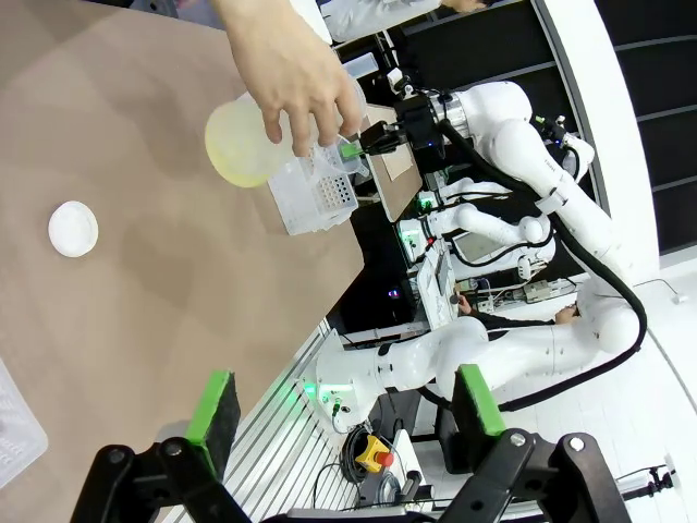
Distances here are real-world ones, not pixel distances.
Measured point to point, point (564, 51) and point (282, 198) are 441 cm apart.
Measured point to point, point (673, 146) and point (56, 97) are 532 cm apart.
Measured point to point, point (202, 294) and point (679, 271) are 533 cm apart.
